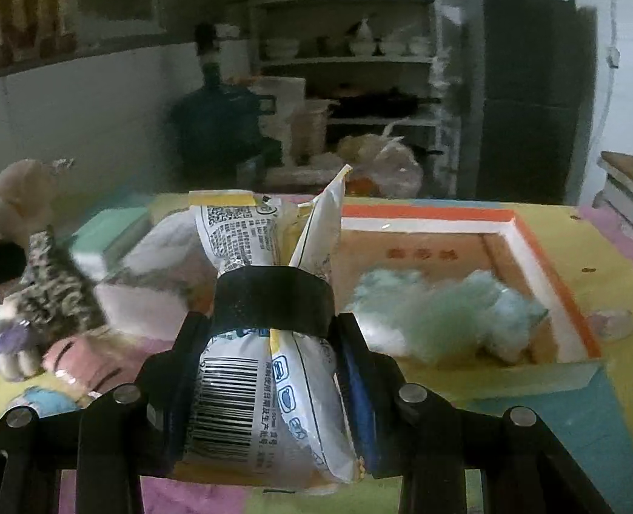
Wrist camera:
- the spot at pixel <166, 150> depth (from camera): 100.4 cm
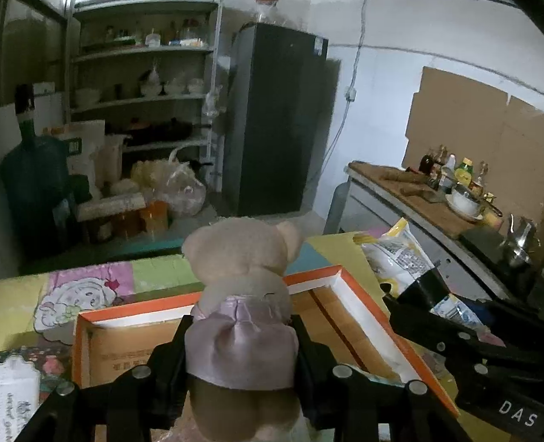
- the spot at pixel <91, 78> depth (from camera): 130.7 cm
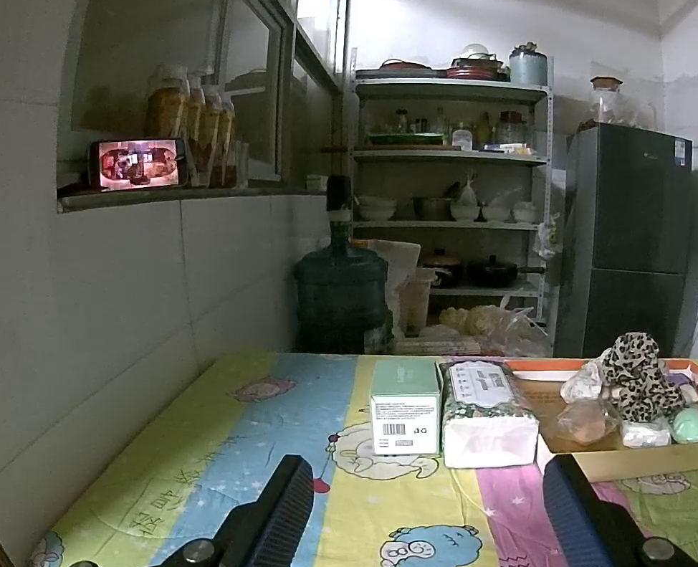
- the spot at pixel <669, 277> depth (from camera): 183.4 cm
